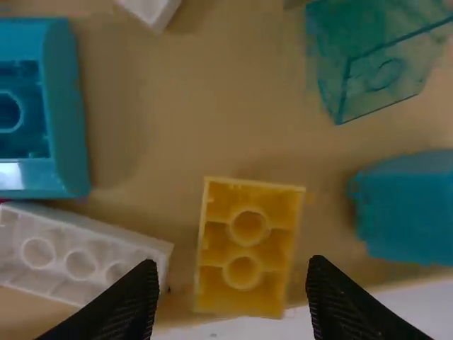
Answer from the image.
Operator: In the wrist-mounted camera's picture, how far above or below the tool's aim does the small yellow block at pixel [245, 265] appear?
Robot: up 0.6cm
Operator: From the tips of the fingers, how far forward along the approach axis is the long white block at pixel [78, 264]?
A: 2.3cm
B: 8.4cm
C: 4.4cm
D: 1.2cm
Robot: D
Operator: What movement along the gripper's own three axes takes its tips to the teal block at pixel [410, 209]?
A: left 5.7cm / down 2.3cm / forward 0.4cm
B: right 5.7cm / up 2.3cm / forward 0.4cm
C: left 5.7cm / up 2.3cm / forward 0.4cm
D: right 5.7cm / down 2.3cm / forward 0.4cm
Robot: B
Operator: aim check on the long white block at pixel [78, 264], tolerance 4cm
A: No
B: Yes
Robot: A
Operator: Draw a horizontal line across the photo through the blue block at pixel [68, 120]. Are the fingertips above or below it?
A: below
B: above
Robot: A
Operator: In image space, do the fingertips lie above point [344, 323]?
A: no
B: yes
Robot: B
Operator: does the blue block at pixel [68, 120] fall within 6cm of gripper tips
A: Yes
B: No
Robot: B
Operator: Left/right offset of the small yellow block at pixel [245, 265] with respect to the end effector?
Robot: right 0.4cm
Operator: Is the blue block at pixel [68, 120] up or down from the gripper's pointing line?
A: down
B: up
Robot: B
